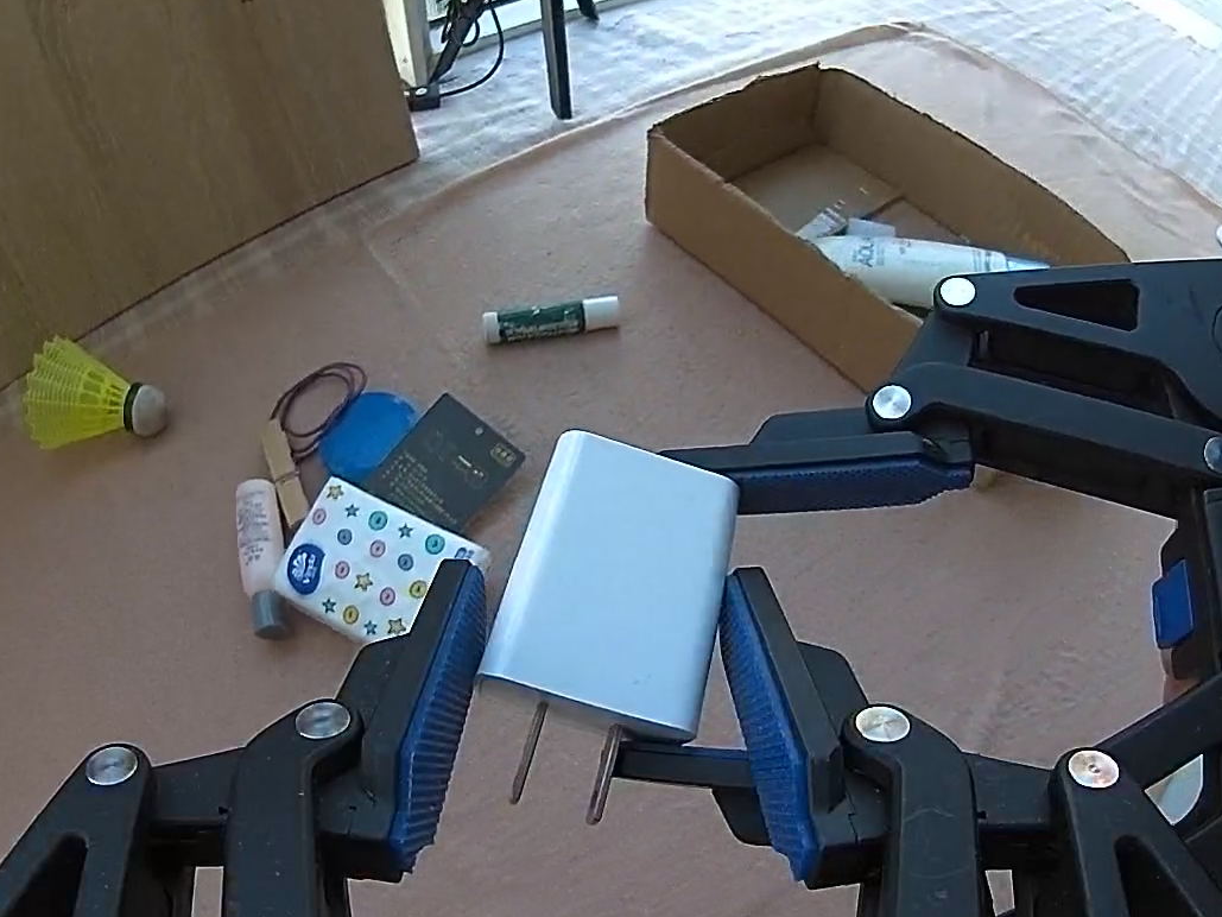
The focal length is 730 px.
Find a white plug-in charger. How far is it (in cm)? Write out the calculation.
Position in the image: (614, 588)
Endpoints: (502, 600), (708, 665)
Size in pixels = sqrt((708 - 502)**2 + (665 - 600)**2) = 216 px
Physical size ~ 3.3 cm
Distance from the camera = focal length * physical size / size in pixels = 730 * 3.3 / 216 = 11.2 cm
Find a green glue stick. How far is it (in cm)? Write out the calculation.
Position in the image: (510, 326)
Endpoints: (482, 329), (619, 311)
Size in pixels = sqrt((619 - 482)**2 + (329 - 311)**2) = 138 px
Physical size ~ 7.0 cm
Distance from the camera = focal length * physical size / size in pixels = 730 * 7.0 / 138 = 37.0 cm
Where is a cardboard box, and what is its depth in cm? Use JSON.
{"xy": [747, 165], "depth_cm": 46.0}
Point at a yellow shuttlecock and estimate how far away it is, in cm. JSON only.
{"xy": [74, 396], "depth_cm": 30.7}
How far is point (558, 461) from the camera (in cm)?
12.3
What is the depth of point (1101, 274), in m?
0.12
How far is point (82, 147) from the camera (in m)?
0.34
